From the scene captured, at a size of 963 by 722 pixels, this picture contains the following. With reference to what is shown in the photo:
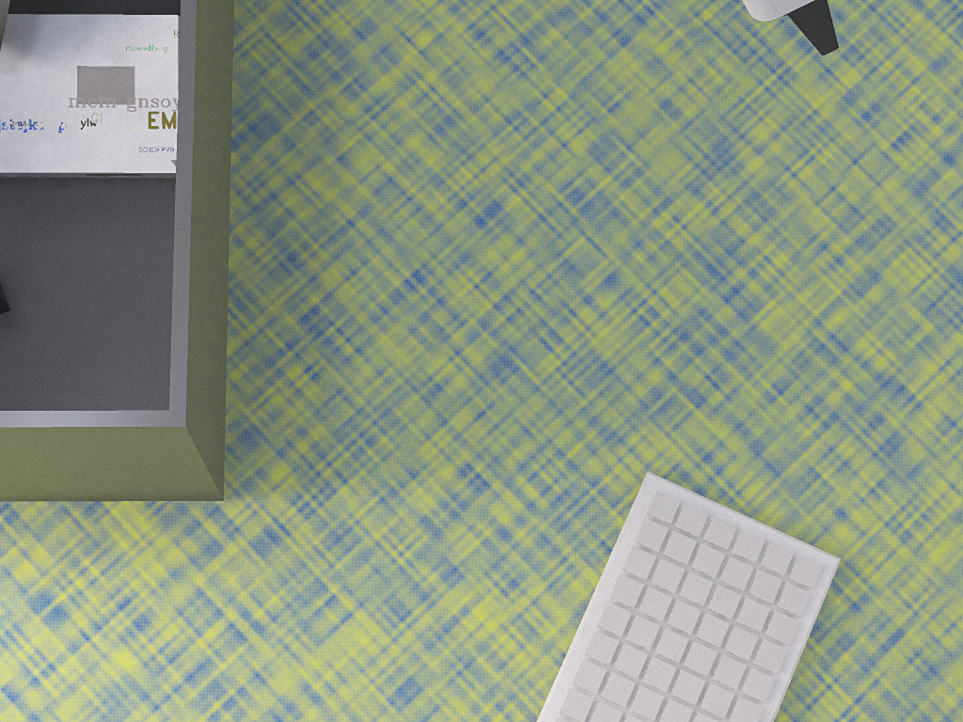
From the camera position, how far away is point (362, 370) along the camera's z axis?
1.269 metres

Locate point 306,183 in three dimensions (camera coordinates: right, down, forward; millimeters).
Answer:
(-113, -115, 1297)

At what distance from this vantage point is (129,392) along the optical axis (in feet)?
4.123

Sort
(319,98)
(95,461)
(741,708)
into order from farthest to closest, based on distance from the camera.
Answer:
(319,98)
(741,708)
(95,461)

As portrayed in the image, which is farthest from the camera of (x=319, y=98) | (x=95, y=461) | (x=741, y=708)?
(x=319, y=98)

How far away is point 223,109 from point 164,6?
4.61 inches

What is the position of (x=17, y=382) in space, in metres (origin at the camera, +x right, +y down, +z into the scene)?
(-0.290, 0.013, 1.256)

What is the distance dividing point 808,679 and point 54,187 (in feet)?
1.862

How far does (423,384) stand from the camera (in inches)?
49.91

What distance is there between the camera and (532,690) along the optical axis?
122.4 centimetres

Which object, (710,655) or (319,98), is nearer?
(710,655)

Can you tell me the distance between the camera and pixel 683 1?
4.388ft

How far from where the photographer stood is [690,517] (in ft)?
4.056

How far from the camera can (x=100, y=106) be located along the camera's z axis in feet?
4.026

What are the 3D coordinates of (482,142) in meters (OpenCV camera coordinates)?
(0.001, -0.142, 1.308)

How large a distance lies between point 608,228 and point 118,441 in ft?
1.250

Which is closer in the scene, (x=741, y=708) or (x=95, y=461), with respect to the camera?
(x=95, y=461)

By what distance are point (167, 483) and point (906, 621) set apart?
1.510ft

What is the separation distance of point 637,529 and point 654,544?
0.047 ft

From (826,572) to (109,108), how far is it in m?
0.523

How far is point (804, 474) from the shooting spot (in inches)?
49.71

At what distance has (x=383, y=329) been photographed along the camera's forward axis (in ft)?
4.185
